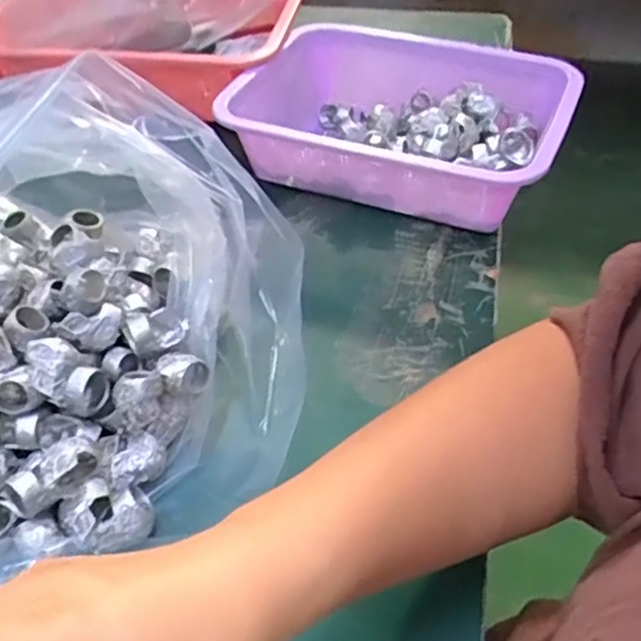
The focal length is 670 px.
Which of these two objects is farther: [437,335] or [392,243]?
[392,243]

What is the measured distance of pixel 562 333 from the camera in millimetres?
311

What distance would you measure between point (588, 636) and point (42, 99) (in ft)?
1.166

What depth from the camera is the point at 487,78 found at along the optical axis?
60.5 cm

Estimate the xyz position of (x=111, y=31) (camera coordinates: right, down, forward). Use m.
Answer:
(-0.199, -0.276, 0.645)

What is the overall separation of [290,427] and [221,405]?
0.061m

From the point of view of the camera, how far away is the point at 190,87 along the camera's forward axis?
588mm

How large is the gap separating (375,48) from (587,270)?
1.103 metres

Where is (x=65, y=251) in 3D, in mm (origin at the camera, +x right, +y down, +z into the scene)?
(-156, -42, 411)

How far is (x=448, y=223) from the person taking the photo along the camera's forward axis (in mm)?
522

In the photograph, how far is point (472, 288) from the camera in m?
0.481

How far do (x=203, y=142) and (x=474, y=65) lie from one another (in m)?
0.315

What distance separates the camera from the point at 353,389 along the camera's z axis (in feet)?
1.381

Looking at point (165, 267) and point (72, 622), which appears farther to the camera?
point (165, 267)

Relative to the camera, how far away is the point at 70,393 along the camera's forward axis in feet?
1.179

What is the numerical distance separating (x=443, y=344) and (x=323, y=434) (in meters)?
0.105

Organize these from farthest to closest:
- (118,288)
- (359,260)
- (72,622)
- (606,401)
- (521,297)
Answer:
(521,297) > (359,260) > (118,288) > (606,401) > (72,622)

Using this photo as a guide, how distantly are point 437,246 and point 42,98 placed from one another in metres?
0.292

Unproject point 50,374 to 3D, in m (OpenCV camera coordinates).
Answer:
(-0.144, 0.029, 0.358)

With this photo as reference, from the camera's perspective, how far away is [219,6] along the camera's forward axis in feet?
2.330

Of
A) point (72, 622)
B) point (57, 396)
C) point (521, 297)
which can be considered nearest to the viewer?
point (72, 622)

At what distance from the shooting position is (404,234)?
0.528 m

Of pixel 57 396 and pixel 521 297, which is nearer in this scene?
pixel 57 396
